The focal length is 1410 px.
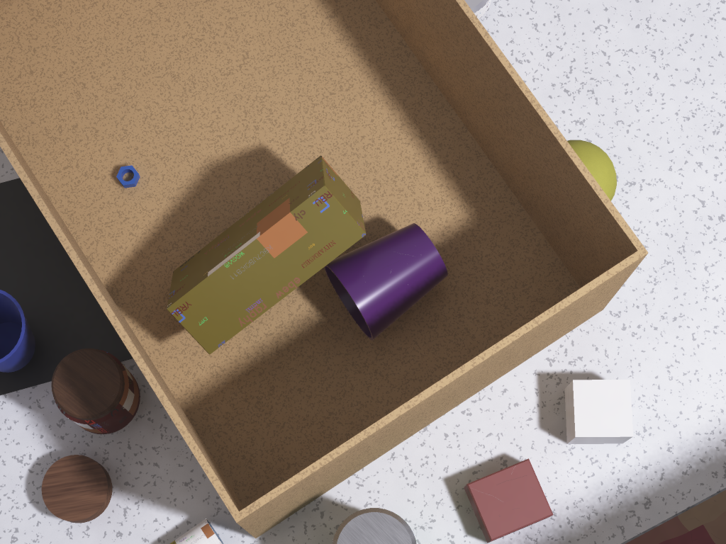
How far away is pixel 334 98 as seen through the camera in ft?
4.672

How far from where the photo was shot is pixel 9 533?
1.322 m

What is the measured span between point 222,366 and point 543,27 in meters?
0.476

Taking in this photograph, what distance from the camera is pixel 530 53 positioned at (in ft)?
4.724

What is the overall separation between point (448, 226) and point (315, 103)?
0.606ft

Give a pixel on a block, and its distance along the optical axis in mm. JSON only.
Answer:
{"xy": [507, 500], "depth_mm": 1295}

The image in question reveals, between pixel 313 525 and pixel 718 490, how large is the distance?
384mm

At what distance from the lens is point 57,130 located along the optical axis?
4.640 feet

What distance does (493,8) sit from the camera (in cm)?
145.2

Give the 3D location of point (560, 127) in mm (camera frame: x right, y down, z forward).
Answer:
(199, -145, 1421)

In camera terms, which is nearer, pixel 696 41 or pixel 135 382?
pixel 135 382

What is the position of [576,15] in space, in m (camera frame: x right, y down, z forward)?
(0.219, -0.263, 1.450)

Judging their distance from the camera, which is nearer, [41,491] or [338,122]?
[41,491]

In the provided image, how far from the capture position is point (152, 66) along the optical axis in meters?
1.431

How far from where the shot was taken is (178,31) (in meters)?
1.441

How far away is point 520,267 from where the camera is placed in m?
1.383

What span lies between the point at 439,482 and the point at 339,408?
11.9 cm

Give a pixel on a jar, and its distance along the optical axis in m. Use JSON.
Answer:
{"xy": [96, 391], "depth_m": 1.257}
